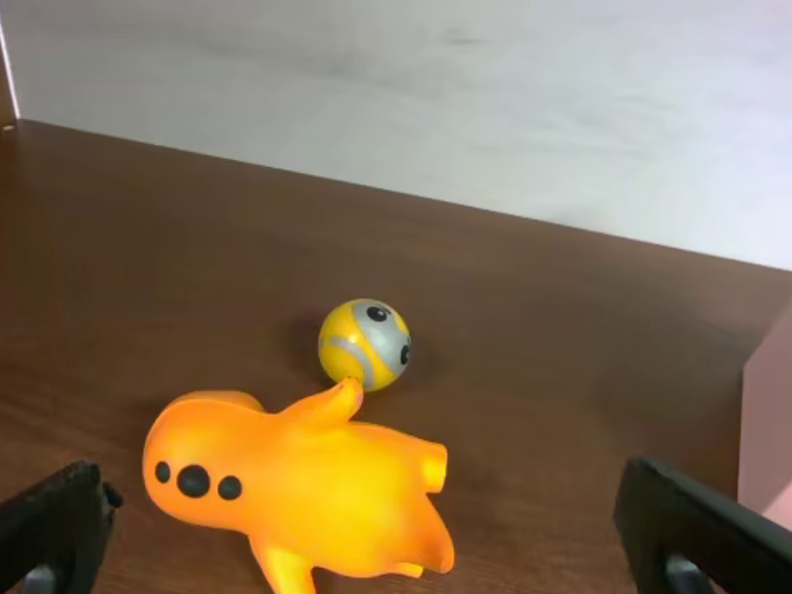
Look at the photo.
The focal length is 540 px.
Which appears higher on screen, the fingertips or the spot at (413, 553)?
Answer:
the fingertips
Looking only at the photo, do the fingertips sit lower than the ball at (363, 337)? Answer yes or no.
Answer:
yes
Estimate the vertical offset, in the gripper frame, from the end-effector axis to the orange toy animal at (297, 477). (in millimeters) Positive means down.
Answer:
87
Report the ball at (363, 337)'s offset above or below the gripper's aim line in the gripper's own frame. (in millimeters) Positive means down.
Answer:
83
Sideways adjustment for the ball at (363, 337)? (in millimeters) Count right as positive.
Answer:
-3
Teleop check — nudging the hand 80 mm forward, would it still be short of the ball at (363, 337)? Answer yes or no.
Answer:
yes
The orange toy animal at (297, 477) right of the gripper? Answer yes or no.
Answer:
no
